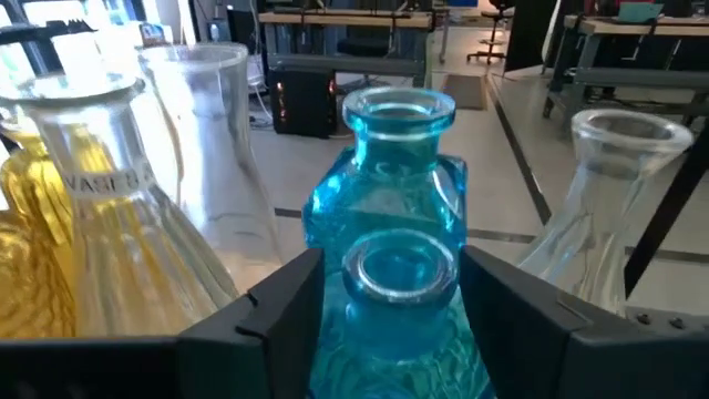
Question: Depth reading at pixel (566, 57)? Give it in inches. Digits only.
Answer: 118.7

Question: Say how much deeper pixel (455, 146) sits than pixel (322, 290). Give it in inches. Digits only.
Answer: 106.4

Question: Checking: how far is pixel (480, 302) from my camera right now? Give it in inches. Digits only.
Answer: 3.6

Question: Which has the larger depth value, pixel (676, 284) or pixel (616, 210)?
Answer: pixel (676, 284)

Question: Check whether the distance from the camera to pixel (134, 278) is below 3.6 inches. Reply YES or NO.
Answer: NO

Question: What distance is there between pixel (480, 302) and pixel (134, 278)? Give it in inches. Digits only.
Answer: 4.3

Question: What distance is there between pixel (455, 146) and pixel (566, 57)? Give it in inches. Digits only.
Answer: 50.9

